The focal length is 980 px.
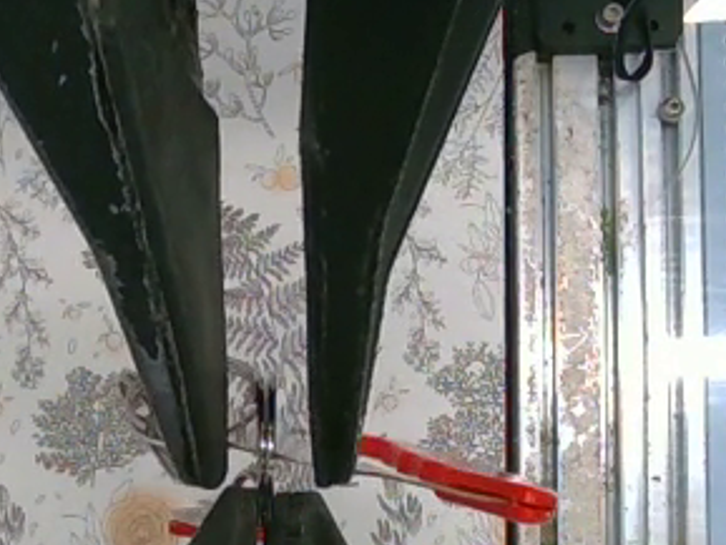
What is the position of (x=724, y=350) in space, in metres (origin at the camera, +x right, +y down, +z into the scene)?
(0.172, 0.038, 0.481)

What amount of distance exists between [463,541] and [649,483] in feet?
0.304

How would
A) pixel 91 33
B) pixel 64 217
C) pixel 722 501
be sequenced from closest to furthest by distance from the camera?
1. pixel 91 33
2. pixel 722 501
3. pixel 64 217

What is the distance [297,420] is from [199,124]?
0.364 m

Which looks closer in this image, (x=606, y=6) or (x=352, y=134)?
(x=352, y=134)

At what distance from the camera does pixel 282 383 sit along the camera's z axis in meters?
0.485

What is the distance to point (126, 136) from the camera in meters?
0.101

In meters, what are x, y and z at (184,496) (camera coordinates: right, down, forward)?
(-0.090, 0.112, 0.477)

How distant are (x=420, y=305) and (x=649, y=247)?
0.114 m

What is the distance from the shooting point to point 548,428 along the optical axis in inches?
18.82

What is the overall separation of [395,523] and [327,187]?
1.283ft

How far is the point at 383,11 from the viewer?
9.2cm

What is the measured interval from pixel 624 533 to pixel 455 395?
0.104 metres

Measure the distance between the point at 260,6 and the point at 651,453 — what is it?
29.9 centimetres

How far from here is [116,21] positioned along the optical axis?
9.5 cm

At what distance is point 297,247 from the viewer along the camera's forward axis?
0.497 m

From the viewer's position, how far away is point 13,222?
504 millimetres

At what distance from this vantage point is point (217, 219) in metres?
0.138

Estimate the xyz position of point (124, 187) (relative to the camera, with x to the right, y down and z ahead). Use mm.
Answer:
(-25, -9, 104)

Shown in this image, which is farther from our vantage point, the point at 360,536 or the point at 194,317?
the point at 360,536

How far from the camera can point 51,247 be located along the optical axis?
0.501 m

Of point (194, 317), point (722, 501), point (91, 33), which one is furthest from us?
point (722, 501)

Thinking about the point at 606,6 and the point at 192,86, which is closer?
the point at 192,86
